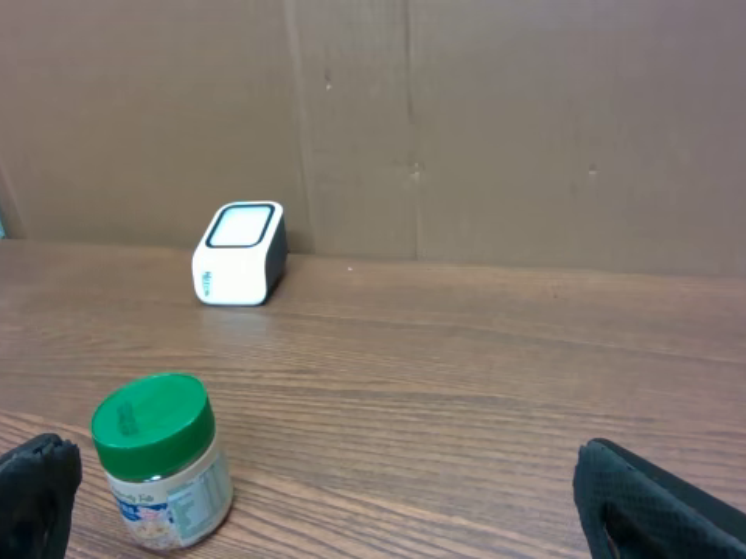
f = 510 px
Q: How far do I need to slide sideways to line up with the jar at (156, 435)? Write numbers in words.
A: Left by four inches.
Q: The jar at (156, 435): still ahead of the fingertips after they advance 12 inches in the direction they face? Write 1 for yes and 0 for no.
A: 0
